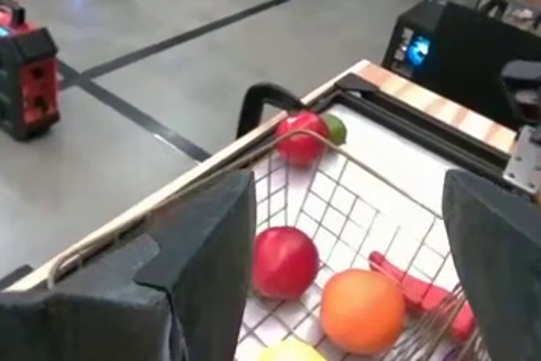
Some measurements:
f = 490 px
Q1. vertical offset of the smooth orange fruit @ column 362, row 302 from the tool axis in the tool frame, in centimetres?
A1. down: 24.6 cm

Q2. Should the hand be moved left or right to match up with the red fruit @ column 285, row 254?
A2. left

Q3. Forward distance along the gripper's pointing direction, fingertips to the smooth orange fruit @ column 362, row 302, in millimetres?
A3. around 245 mm

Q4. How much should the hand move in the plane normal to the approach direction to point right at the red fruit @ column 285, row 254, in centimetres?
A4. left: 2.9 cm / down: 22.6 cm

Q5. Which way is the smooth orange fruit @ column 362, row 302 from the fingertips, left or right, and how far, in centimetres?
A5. right: 3.9 cm

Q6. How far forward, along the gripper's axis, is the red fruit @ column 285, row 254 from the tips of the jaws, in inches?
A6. around 11.3 in

